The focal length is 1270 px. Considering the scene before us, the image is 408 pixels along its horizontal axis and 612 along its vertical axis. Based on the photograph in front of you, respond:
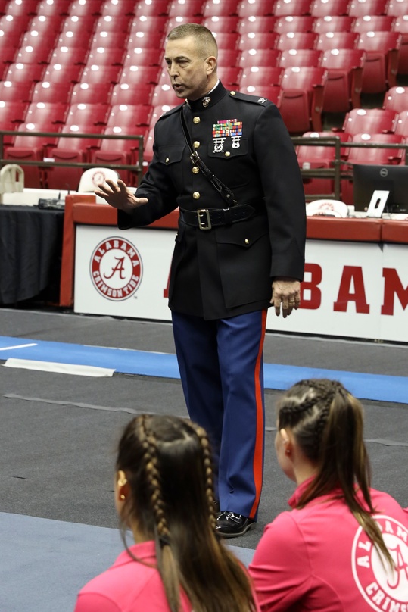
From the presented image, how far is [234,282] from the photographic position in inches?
182

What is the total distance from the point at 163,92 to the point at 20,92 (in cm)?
194

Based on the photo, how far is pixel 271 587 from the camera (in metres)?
2.62

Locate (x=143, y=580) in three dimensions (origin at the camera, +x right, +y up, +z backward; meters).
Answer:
(-0.11, -0.48, -2.21)

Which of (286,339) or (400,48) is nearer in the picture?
(286,339)

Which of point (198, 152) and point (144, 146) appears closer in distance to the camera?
point (198, 152)

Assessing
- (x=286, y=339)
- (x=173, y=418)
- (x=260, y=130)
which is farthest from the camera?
(x=286, y=339)

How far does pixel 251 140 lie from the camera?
4.58 meters

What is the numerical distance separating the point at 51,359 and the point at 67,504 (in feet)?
10.8

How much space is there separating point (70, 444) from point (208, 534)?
3.76 meters

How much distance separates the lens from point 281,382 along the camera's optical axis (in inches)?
296

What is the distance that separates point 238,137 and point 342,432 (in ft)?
7.09

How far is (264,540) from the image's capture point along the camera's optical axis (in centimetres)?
266

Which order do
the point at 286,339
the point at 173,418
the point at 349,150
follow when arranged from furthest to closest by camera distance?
the point at 349,150 > the point at 286,339 > the point at 173,418

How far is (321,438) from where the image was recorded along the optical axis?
2.63 metres

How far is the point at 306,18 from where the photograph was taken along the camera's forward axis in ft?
47.1

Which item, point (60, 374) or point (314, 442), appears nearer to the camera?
point (314, 442)

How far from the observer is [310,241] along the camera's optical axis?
943 cm

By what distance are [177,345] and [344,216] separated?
192 inches

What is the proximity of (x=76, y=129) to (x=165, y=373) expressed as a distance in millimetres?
6378

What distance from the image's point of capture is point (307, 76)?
13.2 m

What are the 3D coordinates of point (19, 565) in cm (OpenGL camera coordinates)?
(-61, -86, -420)

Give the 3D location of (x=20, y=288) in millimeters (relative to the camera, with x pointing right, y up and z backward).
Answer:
(-1543, 143, -10583)
